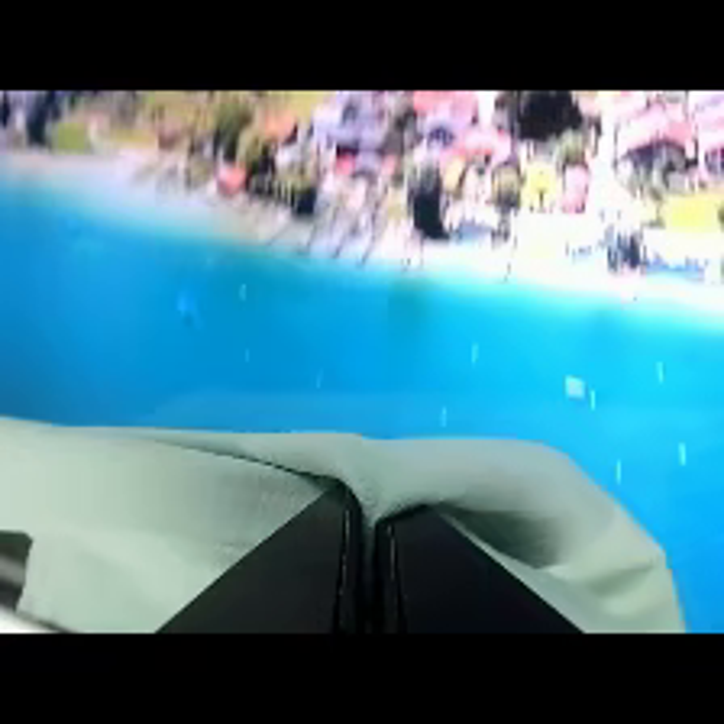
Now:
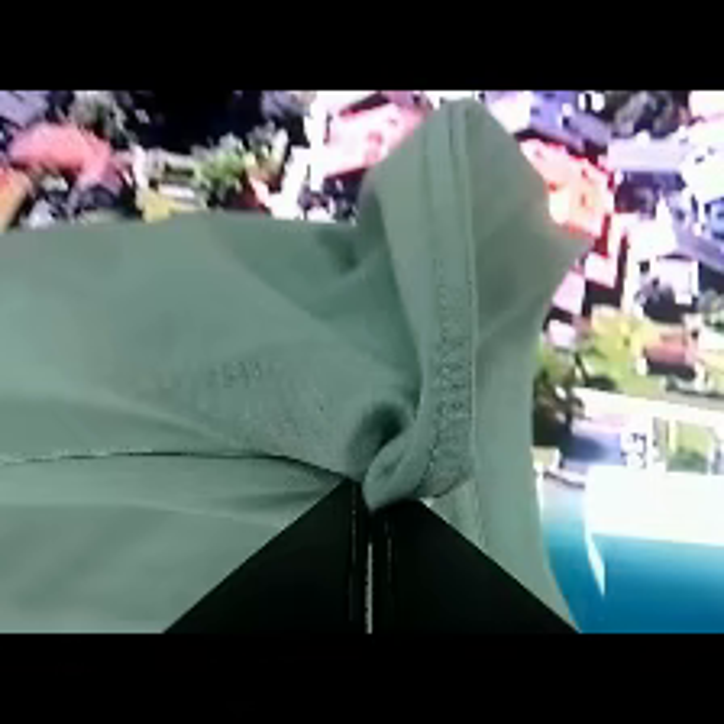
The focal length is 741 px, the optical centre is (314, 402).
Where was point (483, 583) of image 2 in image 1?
on the gripper
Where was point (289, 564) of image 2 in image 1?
on the gripper
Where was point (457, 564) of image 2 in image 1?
on the gripper
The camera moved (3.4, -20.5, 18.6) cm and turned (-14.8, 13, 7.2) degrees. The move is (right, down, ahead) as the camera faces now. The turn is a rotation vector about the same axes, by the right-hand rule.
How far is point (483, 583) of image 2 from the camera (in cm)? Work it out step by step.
Match in image 1: it moves with the camera, so can't triangulate
Estimated depth ~ 11.8 cm
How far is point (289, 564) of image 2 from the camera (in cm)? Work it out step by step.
Match in image 1: it moves with the camera, so can't triangulate
Estimated depth ~ 12.3 cm
